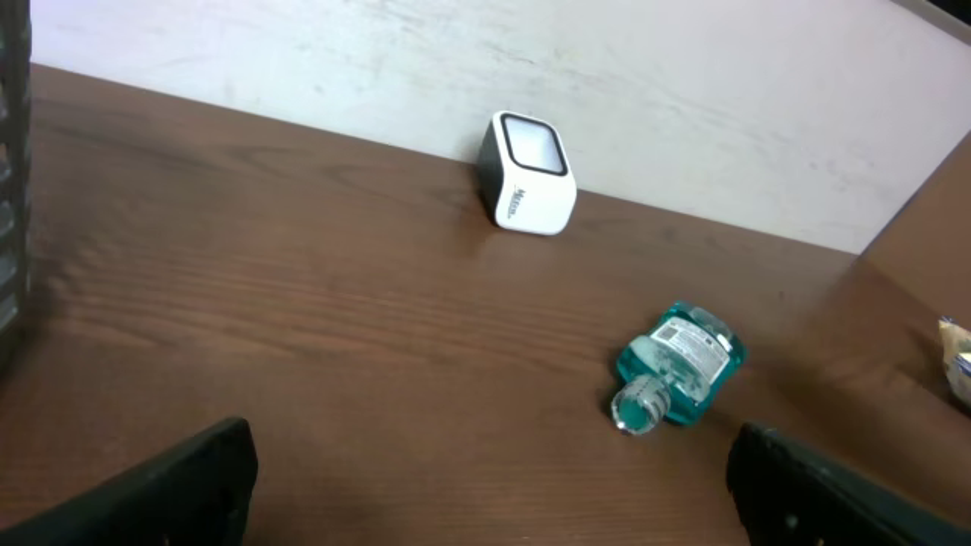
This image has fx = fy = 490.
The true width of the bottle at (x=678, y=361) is 6.8 cm.
